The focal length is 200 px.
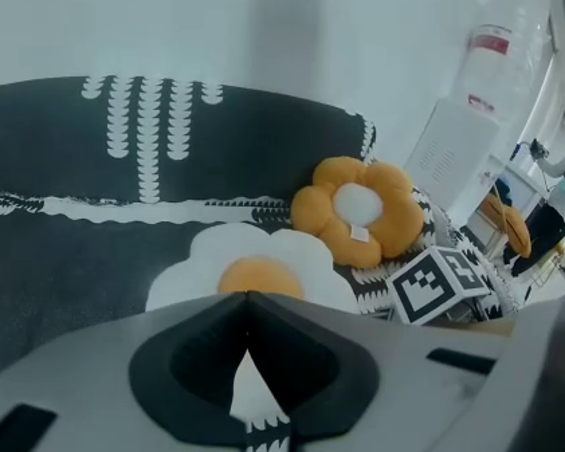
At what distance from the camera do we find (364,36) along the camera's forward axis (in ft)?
1.327

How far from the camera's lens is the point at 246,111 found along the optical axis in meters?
0.403

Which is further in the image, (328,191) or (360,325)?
(328,191)

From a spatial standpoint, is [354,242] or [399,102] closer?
[354,242]

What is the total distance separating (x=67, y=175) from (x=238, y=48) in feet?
1.642

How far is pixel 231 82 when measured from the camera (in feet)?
1.298

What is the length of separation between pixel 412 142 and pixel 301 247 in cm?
75.1

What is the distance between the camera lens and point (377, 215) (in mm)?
484

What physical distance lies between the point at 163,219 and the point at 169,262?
11.3 cm

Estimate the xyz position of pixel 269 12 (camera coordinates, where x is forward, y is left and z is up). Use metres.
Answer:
(0.304, 0.006, 0.466)

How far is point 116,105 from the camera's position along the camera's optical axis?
0.910ft

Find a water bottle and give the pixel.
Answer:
[494, 69]

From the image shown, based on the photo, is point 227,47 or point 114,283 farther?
point 227,47

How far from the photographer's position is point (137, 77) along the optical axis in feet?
0.950

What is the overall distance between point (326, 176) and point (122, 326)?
0.517 meters

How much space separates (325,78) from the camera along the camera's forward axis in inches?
18.34

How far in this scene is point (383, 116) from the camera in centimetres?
62.4

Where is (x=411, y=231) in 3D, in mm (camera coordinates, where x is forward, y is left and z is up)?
(444, -294, -19)
